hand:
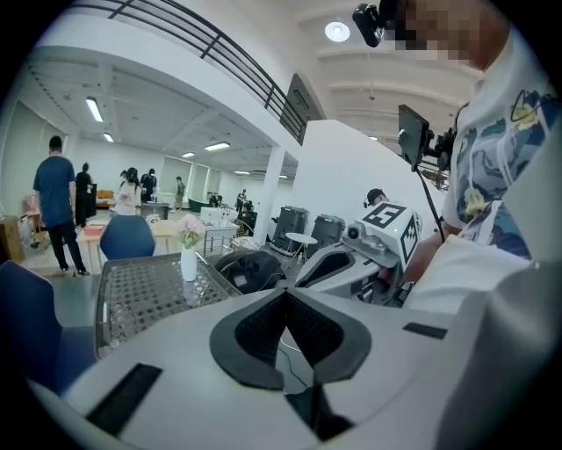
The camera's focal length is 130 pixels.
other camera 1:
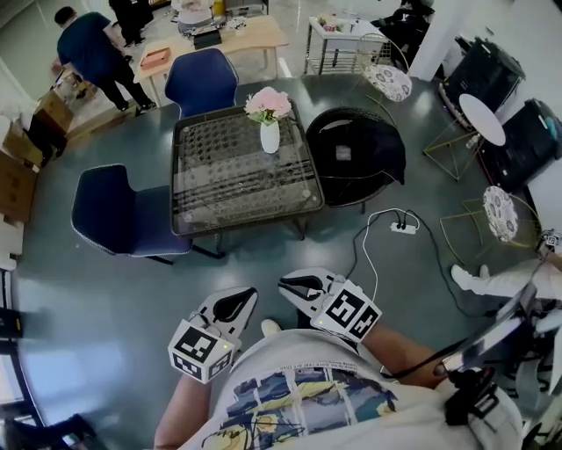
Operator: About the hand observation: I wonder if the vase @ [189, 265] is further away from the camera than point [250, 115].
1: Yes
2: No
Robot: 2
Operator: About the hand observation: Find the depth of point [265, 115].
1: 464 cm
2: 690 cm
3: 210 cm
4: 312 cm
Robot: 3
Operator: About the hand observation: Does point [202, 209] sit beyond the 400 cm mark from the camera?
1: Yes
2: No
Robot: 1
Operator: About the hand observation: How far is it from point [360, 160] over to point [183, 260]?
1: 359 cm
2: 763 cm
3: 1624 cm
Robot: 1
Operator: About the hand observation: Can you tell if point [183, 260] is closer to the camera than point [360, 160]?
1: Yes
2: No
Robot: 1
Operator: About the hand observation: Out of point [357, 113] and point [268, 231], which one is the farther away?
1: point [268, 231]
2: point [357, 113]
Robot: 2
